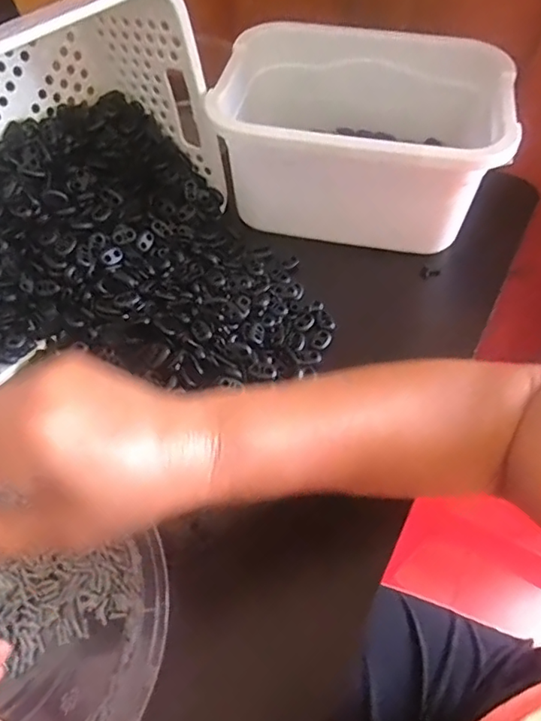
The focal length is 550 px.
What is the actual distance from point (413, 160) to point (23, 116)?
337mm

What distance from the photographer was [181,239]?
511 millimetres

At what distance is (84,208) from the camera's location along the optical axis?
0.481 meters

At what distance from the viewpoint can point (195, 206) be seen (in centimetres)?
52.1

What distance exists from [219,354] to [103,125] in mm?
249

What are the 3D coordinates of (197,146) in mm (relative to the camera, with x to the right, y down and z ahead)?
(-69, -203, 523)

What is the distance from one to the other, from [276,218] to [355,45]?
0.202m

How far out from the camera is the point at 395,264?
532 millimetres

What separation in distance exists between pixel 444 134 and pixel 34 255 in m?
0.430

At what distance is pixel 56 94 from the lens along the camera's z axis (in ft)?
1.625

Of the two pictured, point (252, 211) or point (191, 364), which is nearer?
point (191, 364)

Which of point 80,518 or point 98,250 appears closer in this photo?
point 80,518

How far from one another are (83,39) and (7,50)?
71mm

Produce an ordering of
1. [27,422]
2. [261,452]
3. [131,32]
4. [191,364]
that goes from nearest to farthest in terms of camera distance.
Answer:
1. [27,422]
2. [261,452]
3. [191,364]
4. [131,32]

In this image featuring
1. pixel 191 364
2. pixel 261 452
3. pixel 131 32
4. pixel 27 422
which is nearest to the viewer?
pixel 27 422

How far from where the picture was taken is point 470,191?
45.9cm

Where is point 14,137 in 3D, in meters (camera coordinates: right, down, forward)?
(-0.221, -0.193, 0.474)

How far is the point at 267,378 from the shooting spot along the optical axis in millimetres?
421

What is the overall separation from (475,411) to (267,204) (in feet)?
0.943

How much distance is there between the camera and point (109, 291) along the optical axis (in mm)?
458

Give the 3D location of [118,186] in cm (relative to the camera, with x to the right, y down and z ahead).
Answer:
(-13.9, -15.9, 50.1)

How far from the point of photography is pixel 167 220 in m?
0.516

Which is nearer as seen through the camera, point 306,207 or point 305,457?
point 305,457
